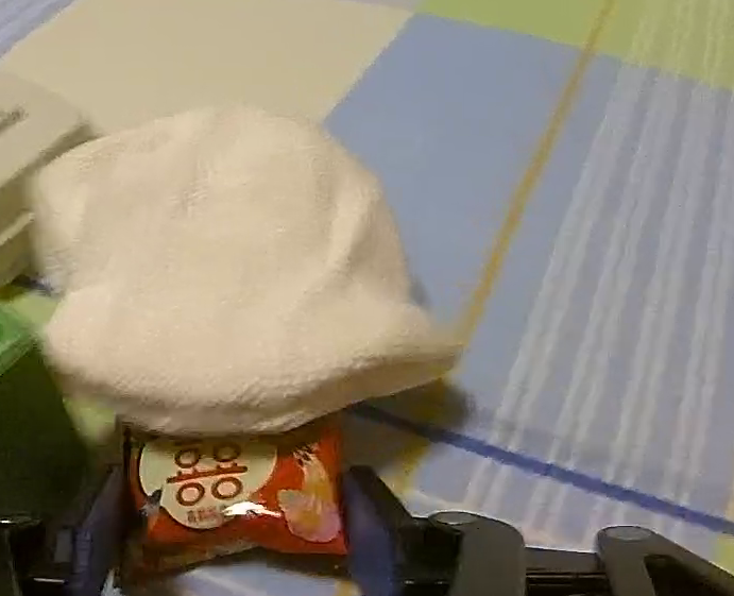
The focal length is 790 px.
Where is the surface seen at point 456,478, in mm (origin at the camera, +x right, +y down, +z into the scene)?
(20, 39, 172)

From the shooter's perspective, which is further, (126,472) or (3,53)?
(3,53)

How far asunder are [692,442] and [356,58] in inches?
6.92

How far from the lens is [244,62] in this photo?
10.95 inches

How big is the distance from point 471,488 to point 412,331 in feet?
0.124

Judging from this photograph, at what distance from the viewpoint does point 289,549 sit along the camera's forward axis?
0.145m

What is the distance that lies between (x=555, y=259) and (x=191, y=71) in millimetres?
147

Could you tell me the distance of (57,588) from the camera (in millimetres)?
89

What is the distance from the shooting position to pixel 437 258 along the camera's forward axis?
215mm

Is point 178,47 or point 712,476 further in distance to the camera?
point 178,47

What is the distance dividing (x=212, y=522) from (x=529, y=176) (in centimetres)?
14.6

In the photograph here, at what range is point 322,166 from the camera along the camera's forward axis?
178mm

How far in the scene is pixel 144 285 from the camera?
0.524ft

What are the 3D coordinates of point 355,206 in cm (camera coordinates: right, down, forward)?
(-0.2, -2.0, 17.5)

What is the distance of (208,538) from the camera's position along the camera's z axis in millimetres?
142

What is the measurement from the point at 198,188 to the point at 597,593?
0.389ft

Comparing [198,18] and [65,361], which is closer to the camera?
[65,361]

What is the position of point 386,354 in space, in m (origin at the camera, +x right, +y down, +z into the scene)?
(0.004, 0.011, 0.158)

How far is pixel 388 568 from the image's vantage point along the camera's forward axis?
0.336 feet

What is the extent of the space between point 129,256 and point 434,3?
0.641 feet

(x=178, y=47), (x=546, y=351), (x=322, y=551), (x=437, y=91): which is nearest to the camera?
(x=322, y=551)

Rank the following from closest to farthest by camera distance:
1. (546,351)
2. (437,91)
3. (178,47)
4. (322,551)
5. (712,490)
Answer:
(322,551)
(712,490)
(546,351)
(437,91)
(178,47)

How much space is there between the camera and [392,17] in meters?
0.297
